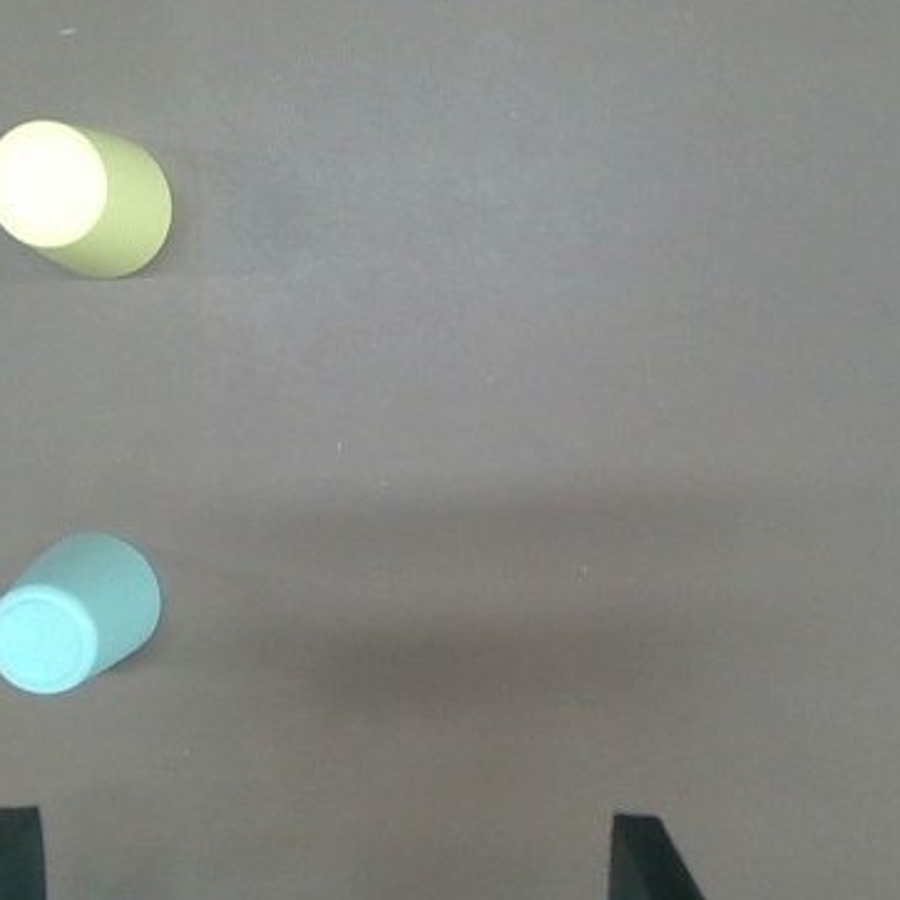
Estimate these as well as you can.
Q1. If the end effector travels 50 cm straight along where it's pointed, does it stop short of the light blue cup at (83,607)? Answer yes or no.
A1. no

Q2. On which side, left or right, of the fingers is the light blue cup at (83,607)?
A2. left

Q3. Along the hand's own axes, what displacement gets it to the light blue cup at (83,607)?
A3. left by 14.2 cm, then down by 3.6 cm, then forward by 30.7 cm

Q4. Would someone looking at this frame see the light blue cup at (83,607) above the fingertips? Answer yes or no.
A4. yes

